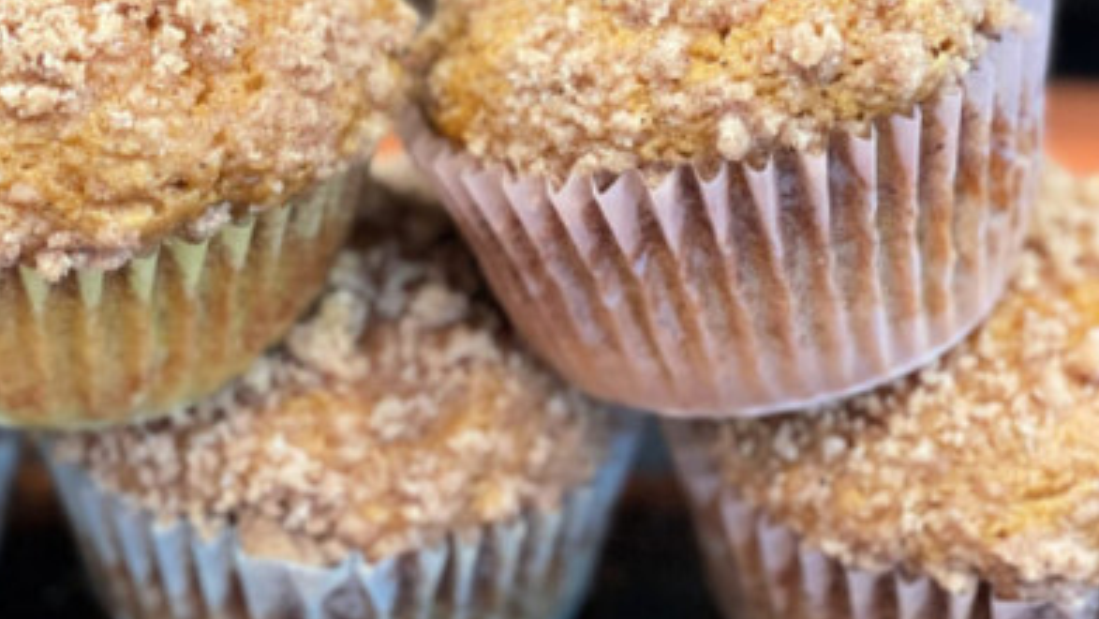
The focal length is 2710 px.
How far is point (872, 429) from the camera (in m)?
0.322
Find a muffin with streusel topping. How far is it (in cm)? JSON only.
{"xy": [63, 85], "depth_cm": 29.8}
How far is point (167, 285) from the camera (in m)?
0.312
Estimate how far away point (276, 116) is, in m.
0.302
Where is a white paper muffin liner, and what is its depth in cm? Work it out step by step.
Pixel: (771, 249)
Edge pixels: (507, 305), (1030, 192)
Size in the image = sqrt((1030 - 507)**2 + (305 - 192)**2) = 535 px
Physical size ~ 6.2 cm
Distance from the camera = focal length * physical size / size in the image = 2710 * 6.2 / 535 = 31.4 cm
